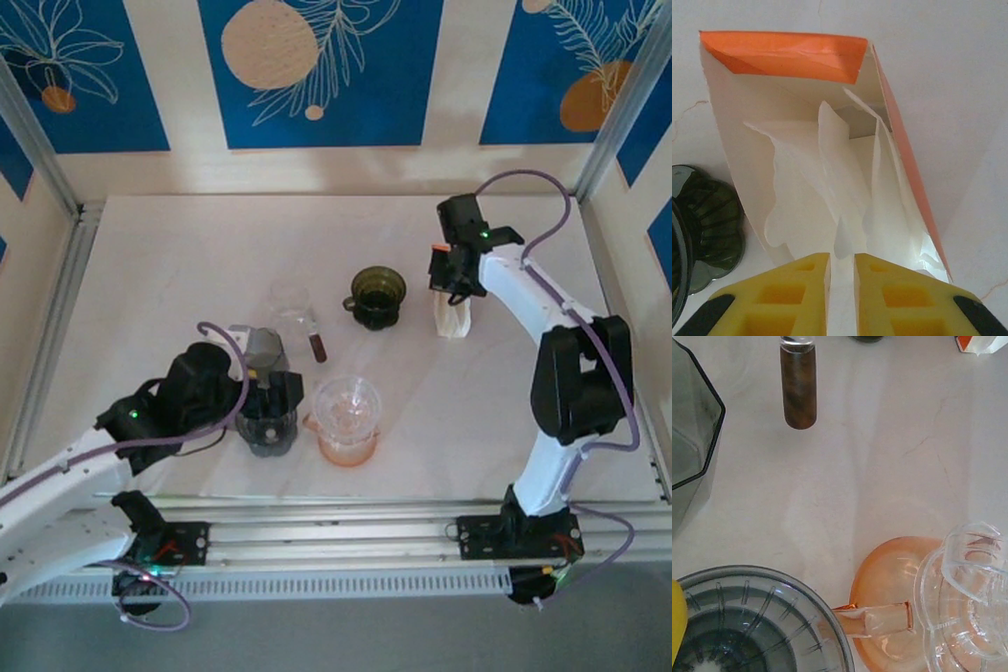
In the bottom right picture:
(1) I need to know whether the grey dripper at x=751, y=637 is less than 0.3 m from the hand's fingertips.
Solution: yes
